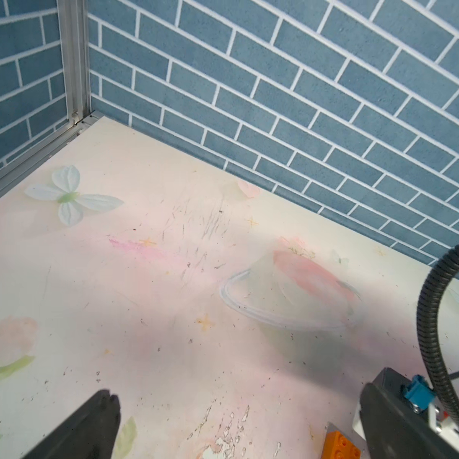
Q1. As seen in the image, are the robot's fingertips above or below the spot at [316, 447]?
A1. The robot's fingertips appear above the spot at [316, 447] in the image.

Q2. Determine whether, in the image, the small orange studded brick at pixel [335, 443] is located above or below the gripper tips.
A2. In the image, the small orange studded brick at pixel [335, 443] is below the gripper tips.

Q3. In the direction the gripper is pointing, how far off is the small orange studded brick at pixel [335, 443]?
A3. 95 mm ahead.

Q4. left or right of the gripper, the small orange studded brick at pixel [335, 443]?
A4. Right, as far as I can tell.

